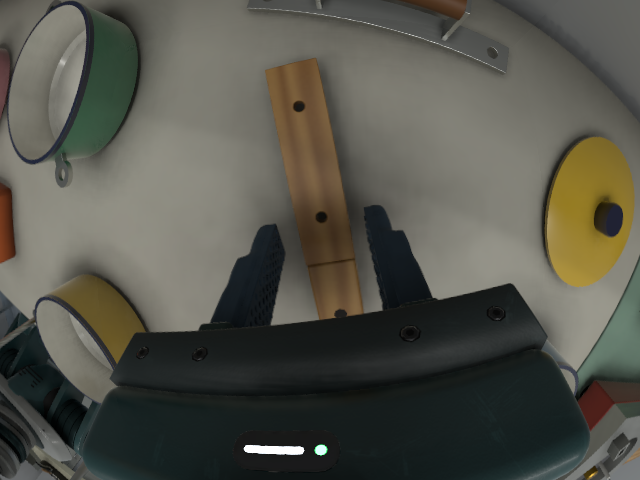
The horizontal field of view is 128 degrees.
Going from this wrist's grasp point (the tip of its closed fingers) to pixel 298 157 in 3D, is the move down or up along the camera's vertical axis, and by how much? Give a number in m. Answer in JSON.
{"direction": "up", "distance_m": 0.038}

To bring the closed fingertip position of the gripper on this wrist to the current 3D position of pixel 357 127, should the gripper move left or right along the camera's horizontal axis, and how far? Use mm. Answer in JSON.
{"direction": "right", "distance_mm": 20}

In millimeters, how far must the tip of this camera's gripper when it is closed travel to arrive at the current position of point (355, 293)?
42

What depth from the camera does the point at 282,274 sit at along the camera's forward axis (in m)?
0.184

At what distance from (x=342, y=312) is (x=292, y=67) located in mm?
141

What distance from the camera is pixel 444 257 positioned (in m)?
0.172

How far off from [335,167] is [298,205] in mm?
28

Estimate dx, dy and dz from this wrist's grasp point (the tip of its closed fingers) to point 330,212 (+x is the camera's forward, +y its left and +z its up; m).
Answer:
(-0.002, -0.004, 0.010)

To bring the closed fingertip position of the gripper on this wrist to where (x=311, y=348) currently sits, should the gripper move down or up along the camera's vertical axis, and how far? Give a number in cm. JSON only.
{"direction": "down", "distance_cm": 2.9}

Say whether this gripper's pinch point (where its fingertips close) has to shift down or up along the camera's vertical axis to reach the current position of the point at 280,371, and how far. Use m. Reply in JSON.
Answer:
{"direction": "down", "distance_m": 0.033}

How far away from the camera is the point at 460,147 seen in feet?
0.498

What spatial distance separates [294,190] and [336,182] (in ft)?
0.074

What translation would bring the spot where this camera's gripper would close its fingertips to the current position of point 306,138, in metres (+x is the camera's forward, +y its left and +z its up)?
(-0.012, 0.008, 0.047)

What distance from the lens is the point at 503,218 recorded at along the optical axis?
0.161 m

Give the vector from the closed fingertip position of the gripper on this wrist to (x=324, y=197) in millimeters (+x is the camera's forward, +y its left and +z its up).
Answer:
(-4, -1, 17)

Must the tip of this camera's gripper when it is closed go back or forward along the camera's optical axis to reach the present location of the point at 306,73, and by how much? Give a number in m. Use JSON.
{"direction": "back", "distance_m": 0.022}

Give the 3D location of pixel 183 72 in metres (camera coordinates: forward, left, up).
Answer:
(0.150, 0.089, 0.110)

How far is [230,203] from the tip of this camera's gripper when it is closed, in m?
0.064

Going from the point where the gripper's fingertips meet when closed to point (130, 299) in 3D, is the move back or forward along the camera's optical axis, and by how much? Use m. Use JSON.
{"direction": "forward", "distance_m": 0.051}

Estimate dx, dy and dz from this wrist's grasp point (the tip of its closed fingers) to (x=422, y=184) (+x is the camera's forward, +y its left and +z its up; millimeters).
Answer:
(8, -59, 28)
